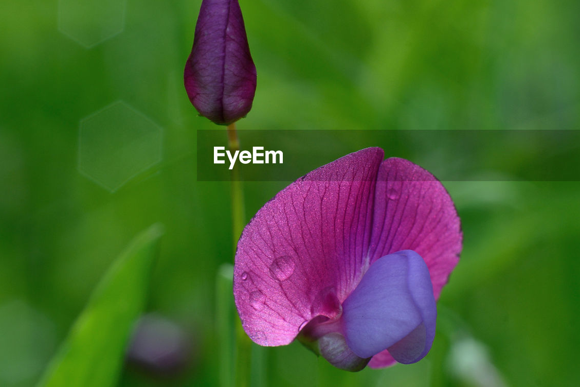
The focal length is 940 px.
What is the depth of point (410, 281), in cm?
9.4
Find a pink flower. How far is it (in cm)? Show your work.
Position in the image: (350, 262)
Edge pixels: (243, 327), (451, 200)
Span in the image = √((451 − 243)² + (327 − 200)²) = 244 px
Real span ≈ 2.5 cm
Depth = focal length × real span ÷ span in the image = 940 × 2.5 ÷ 244 = 9.6 cm
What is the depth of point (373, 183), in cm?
10.3
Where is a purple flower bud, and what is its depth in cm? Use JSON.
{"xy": [220, 55], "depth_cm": 9.6}
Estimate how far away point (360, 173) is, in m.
0.099
